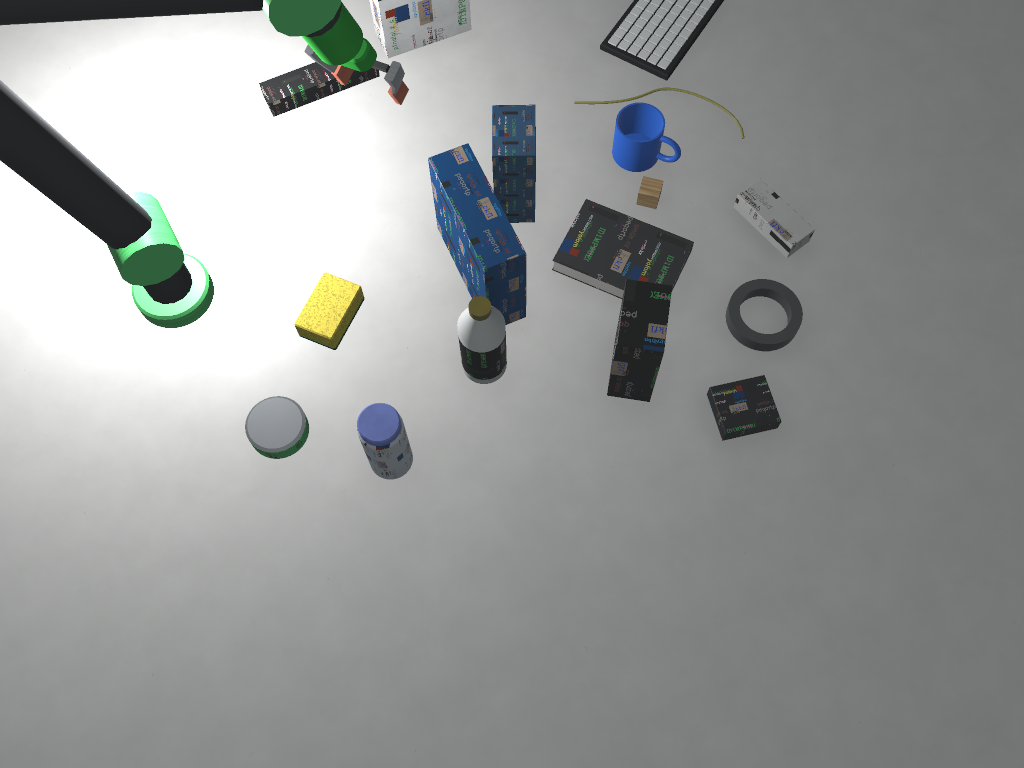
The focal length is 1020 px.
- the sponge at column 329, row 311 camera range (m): 1.50
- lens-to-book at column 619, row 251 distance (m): 1.54
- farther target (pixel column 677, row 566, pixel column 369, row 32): pixel column 369, row 32
